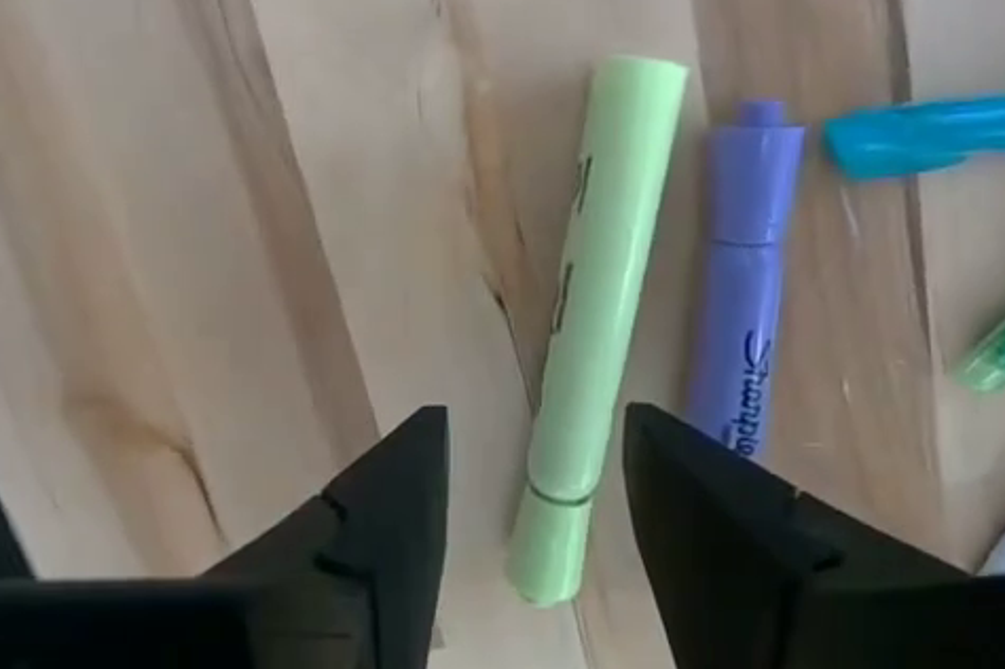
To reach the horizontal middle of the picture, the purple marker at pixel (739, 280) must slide left.
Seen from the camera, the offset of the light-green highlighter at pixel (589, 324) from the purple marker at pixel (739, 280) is 0.030 m left, 0.009 m down and 0.005 m forward.
